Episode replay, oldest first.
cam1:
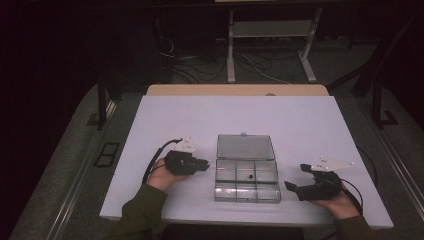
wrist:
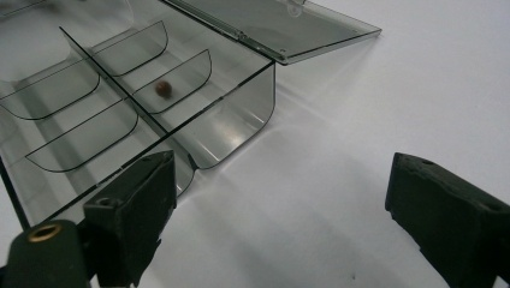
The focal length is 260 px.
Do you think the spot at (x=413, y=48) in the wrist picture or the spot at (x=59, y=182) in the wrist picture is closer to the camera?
The spot at (x=59, y=182) in the wrist picture
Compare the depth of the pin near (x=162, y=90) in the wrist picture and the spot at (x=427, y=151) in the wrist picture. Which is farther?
The pin near (x=162, y=90) in the wrist picture
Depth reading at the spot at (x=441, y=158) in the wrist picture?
14.3 centimeters
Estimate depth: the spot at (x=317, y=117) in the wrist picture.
16.7 centimeters
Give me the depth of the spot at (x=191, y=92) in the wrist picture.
18.5 centimeters
